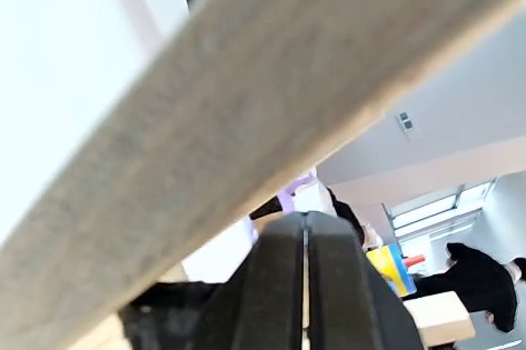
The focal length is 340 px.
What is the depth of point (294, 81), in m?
0.054
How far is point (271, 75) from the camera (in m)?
0.053
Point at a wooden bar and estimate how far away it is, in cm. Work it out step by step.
Position in the image: (269, 85)
Opposite edges: (158, 56), (267, 196)
Apparent size = sqrt((267 - 158)^2 + (196 - 56)^2) = 177 px
True size ≈ 3.0 cm
Depth = focal length * true size / apparent size = 340 * 3.0 / 177 = 5.8 cm
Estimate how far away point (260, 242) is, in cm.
7.9
